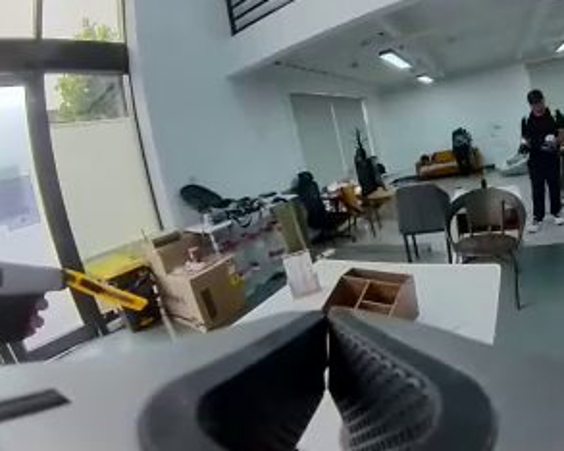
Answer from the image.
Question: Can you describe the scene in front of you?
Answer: You are in a bright, high-ceilinged room with white walls, tall windows on the left, and a white table just ahead of your gripper. Chairs, cardboard boxes and assorted clutter are spread around the room, and a person in dark clothes stands in the background on the right. At the left edge, a hand is near a pale object, with something yellow like a utility knife beside it.

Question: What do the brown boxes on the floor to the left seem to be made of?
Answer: Cardboard.

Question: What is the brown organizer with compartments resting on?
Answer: A white table.

Question: Is the point at x=147, y=12 nearer to the camera than the box at x=374, y=293, or the other way round?
Answer: I'd say the box at x=374, y=293.

